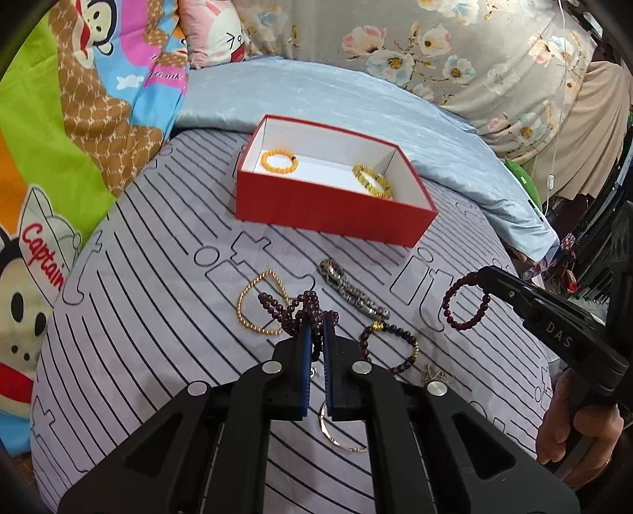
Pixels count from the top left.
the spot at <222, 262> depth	225 millimeters
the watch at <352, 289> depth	242 millimeters
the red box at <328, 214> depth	259 millimeters
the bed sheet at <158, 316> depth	174 millimeters
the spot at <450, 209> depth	408 millimeters
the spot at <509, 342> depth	245 millimeters
